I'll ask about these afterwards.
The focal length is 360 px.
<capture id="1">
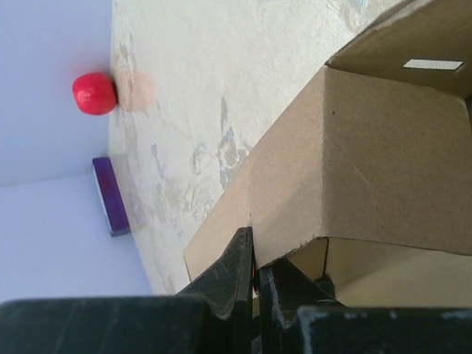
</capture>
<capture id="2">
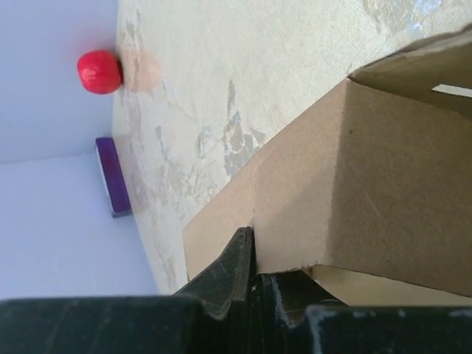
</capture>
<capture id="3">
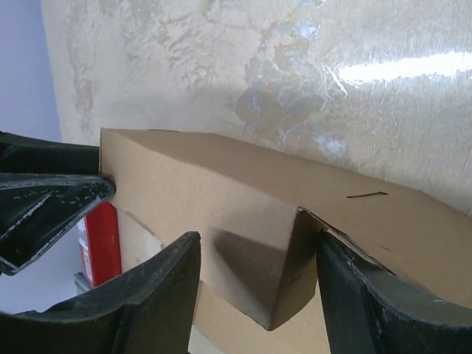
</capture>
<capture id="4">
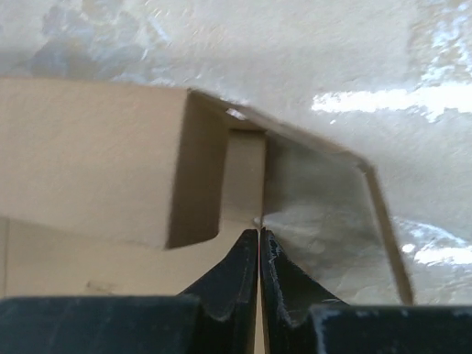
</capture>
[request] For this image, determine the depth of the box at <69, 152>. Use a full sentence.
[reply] The distance from the camera to the box at <69, 152> is 11.7 cm.
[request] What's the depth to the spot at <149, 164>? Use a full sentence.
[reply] The spot at <149, 164> lies at roughly 10.9 cm from the camera.
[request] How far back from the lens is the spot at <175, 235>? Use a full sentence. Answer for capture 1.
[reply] From the look of it, the spot at <175, 235> is 54.8 cm from the camera.
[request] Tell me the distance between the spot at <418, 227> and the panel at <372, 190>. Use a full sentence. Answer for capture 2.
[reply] The distance separating the spot at <418, 227> and the panel at <372, 190> is roughly 1.6 cm.
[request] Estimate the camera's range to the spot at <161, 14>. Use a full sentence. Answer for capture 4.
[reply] The spot at <161, 14> appears at a camera distance of 20.9 cm.
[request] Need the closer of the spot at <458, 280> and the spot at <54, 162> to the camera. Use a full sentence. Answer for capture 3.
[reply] Looking at the spot at <458, 280> and the spot at <54, 162>, what sits nearer the lens is the spot at <458, 280>.
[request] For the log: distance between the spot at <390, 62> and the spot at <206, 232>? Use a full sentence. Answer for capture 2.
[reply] The distance of the spot at <390, 62> from the spot at <206, 232> is about 13.9 cm.
